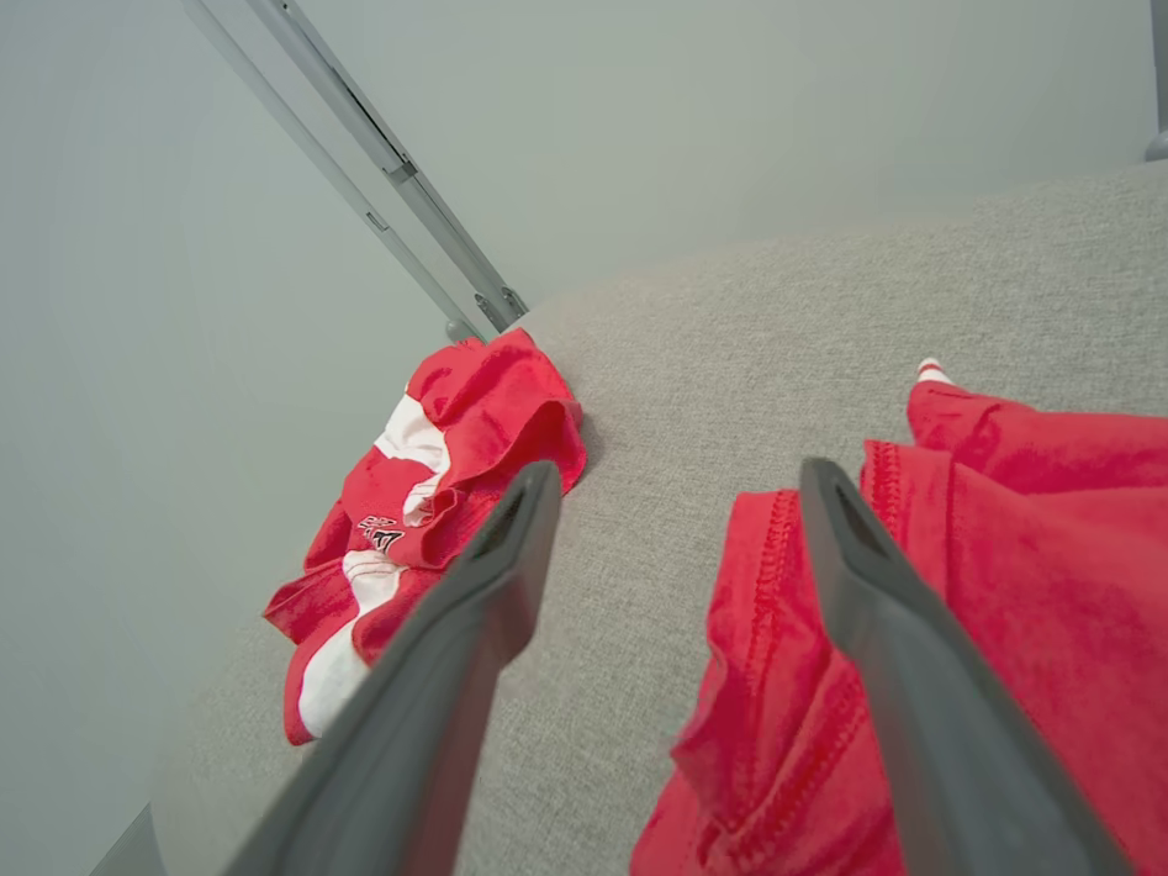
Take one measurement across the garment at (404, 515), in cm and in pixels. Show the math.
Physical span ≈ 20.8 cm
Opposite edges: (286, 633), (554, 367)
Span in pixels = sqrt((554 - 286)^2 + (633 - 367)^2) = 378 px
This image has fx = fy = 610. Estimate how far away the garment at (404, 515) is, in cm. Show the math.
Distance = focal length * physical span / span in pixels = 610 * 20.8 / 378 = 33.6 cm
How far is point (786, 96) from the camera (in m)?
0.643
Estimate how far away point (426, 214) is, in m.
1.080
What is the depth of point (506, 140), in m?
0.893
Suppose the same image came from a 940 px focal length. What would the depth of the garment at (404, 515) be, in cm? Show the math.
Distance = focal length * physical span / span in pixels = 940 * 20.8 / 378 = 51.7 cm
